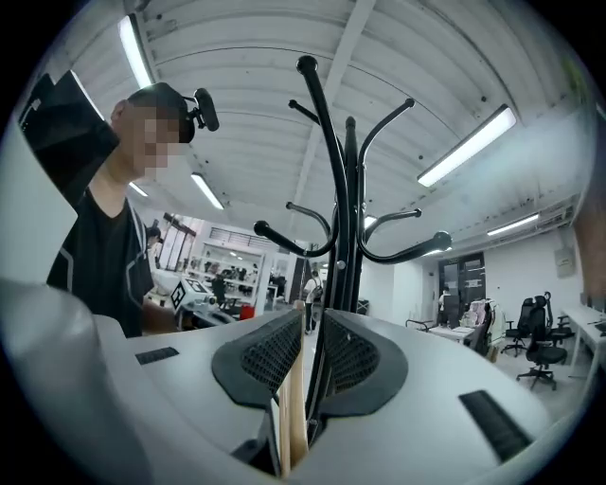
Range to point <187, 207>? I need it in metres.

around 3.73m

Checking: how far is point <301, 116> from my camera right now? I need it in metres.

around 1.26m

Point <187, 207> from point <256, 157>, distance? I need it in metres.

around 3.62m

